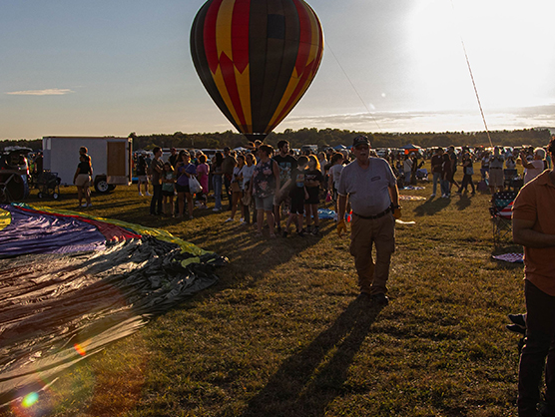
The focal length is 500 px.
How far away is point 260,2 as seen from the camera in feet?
61.0

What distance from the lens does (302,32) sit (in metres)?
19.3

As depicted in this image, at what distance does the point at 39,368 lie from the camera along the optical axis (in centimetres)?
387

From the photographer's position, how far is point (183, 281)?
6299mm

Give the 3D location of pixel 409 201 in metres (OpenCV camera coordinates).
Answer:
(4.51, -0.26, 17.09)

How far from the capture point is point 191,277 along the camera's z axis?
647cm

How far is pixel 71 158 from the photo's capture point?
70.1ft

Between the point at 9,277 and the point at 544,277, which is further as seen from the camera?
the point at 9,277

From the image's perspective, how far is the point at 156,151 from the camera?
11.9m

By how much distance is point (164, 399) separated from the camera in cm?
369

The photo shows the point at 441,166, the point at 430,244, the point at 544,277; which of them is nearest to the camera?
the point at 544,277

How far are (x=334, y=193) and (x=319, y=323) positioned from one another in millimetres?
9630

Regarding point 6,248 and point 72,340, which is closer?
point 72,340

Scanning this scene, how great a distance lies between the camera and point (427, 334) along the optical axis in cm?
502

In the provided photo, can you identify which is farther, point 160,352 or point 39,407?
point 160,352

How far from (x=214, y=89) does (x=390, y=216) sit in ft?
51.3

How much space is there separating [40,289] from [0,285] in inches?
14.8

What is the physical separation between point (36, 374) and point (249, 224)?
7.91m

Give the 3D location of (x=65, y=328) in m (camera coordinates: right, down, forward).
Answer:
(-1.99, 1.12, 4.62)

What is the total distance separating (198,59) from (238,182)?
959cm

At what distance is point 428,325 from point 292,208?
17.9 ft

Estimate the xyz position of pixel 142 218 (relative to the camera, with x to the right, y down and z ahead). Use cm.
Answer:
(-353, 27, 1288)

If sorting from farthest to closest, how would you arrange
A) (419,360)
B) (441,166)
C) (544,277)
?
(441,166) → (419,360) → (544,277)
